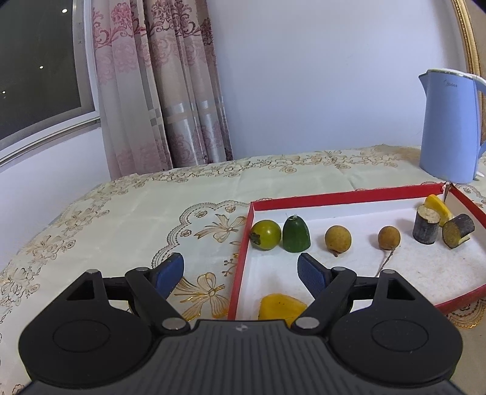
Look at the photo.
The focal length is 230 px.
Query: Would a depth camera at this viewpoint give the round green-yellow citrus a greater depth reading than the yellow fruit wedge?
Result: yes
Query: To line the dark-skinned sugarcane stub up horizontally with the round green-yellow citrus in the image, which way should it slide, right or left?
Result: left
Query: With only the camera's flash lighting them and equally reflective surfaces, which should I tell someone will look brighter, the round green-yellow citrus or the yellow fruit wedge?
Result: the yellow fruit wedge
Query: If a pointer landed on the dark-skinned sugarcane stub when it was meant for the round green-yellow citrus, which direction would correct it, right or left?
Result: left
